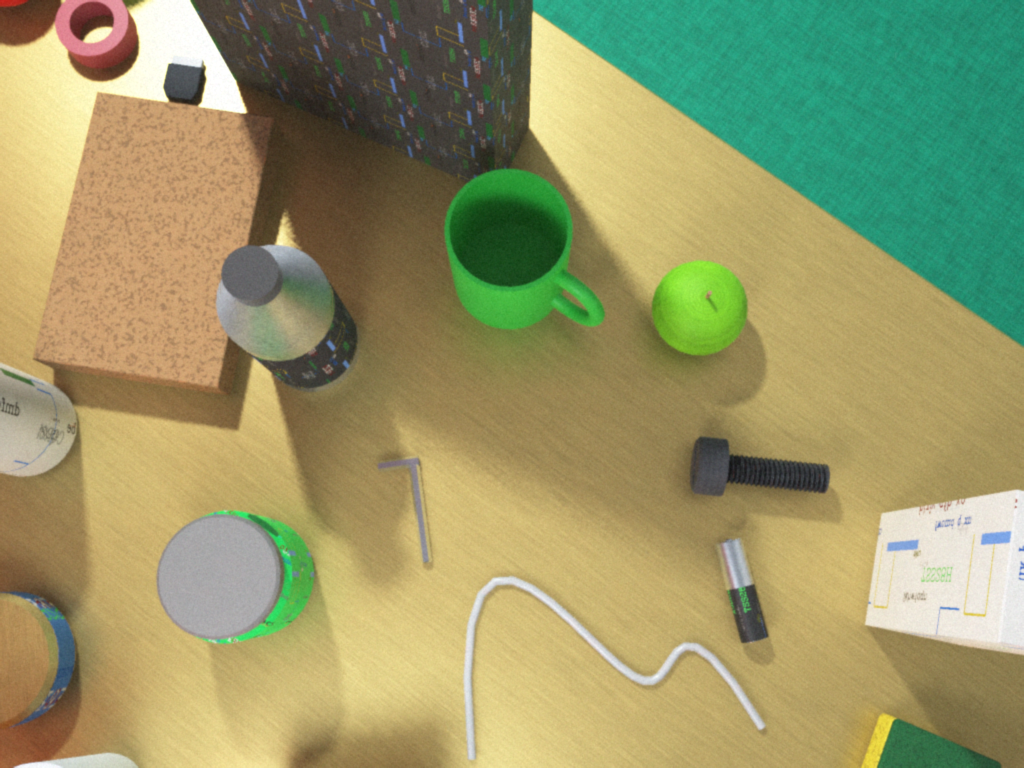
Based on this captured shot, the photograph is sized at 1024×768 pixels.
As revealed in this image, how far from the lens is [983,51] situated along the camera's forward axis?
142.0cm

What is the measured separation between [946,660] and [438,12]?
0.512 m

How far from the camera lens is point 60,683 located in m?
0.673

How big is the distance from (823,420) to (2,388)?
519 mm

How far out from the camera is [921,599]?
1.995 feet

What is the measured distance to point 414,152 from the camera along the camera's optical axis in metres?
0.742

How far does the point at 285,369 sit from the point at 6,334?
0.755ft

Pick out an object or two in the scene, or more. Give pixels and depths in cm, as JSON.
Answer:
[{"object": "mug", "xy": [514, 250], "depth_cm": 73.8}]

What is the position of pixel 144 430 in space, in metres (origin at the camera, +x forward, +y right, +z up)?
(0.721, -0.250, -0.032)

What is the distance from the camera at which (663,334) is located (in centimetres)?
69.7

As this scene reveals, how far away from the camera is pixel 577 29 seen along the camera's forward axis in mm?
1428

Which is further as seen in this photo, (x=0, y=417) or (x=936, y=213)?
(x=936, y=213)

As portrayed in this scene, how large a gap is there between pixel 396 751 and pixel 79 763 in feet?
0.623

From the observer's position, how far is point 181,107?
728 mm

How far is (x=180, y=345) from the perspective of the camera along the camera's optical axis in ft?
2.291

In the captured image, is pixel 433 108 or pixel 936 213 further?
pixel 936 213

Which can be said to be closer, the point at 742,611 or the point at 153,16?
the point at 742,611

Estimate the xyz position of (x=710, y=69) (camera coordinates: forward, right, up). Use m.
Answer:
(1.417, 0.265, 0.420)
